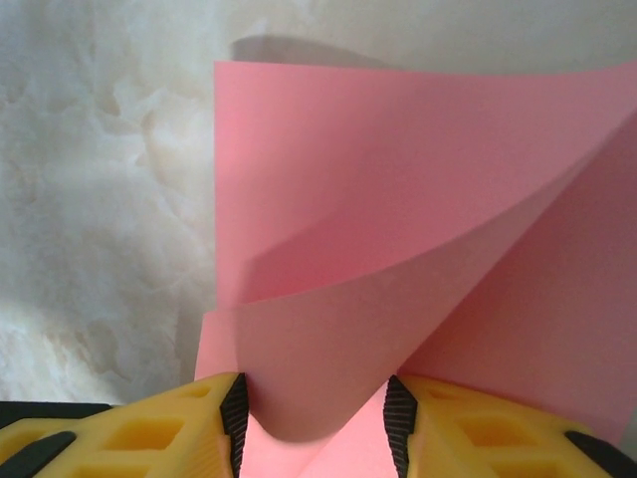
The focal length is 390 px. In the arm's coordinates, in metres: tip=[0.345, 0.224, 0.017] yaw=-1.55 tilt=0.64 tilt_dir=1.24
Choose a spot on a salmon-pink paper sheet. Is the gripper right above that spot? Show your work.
Salmon-pink paper sheet: at (434, 224)
Going straight down, the gripper lands at: (321, 391)
Offset right in the picture ≈ 0.023 m
Offset up in the picture ≈ 0.042 m
Picture right, in the arm's axes = (cos(yaw), sin(yaw)) = (cos(-1.55), sin(-1.55)) = (0.021, -1.000)
Picture up, in the arm's axes = (-sin(yaw), cos(yaw)) = (1.000, 0.021)
Move = offset right × picture right + offset up × picture up = 0.023 × (0.021, -1.000) + 0.042 × (1.000, 0.021) = (0.042, -0.022) m
Target = tip + move = (0.345, 0.224) + (0.042, -0.022) = (0.387, 0.202) m
Length of the move = √(0.042² + (-0.022)²) = 0.047 m
Lined up (within 0.02 m)? 0.047 ≥ 0.02, so no
